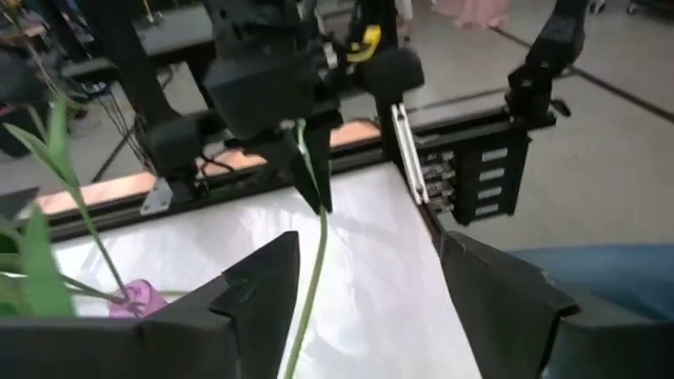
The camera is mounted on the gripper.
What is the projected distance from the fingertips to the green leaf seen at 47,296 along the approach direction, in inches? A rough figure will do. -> Roughly 3 in ahead of the tips.
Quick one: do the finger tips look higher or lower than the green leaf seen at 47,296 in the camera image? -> In the camera image, the finger tips appear higher than the green leaf seen at 47,296.
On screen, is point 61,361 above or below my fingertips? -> Point 61,361 appears below the fingertips in the frame.
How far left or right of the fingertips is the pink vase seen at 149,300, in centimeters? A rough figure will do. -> Estimate: 22 cm to the left.
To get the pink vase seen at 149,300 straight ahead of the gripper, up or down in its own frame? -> For pointing at the pink vase seen at 149,300, the required vertical shift in the end effector's frame is down.
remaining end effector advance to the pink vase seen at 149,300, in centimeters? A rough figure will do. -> 21 cm in the pointing direction.
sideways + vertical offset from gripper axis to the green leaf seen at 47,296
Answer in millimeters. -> It's 191 mm to the left and 76 mm down.
